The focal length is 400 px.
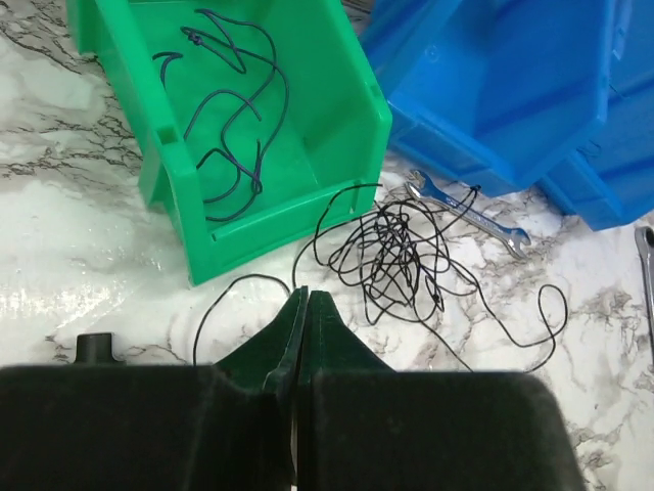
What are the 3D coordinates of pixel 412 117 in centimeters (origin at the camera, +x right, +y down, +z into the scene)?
(5.3, -8.6, 25.8)

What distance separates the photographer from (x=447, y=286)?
0.320m

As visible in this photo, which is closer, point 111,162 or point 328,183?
point 111,162

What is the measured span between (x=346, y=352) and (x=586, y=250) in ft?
1.463

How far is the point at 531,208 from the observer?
1.308 feet

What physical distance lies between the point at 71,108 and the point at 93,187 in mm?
44

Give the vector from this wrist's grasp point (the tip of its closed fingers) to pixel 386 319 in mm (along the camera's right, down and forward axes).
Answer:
(47, 30, 135)

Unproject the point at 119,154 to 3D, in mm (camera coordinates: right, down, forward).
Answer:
(-115, -52, 217)

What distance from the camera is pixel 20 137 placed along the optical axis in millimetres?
196

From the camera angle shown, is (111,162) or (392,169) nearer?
(111,162)

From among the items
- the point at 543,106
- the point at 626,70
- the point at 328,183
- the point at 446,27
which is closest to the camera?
the point at 328,183

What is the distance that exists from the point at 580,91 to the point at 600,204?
5.49 inches

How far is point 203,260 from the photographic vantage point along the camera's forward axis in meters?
0.188

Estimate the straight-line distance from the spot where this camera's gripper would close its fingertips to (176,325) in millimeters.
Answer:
103

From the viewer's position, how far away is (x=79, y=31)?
0.641 ft

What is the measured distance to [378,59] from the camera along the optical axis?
25.3 cm

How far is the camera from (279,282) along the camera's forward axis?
0.248 m

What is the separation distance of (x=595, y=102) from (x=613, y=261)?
269 millimetres

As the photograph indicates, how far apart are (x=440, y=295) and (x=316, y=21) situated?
0.686 feet

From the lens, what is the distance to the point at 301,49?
0.237 meters

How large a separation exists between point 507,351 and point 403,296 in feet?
0.393

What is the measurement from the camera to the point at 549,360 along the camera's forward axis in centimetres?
36.6

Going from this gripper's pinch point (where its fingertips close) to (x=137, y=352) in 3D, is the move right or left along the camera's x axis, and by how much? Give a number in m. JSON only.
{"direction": "left", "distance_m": 0.092}

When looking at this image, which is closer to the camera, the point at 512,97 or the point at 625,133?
the point at 512,97

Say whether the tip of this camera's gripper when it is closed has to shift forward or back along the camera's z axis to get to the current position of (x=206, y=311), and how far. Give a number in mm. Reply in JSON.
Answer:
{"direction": "forward", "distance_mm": 75}

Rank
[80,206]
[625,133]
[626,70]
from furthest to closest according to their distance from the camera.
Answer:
[626,70] > [625,133] > [80,206]

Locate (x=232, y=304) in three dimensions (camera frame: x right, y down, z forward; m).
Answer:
(-0.056, 0.031, 0.232)
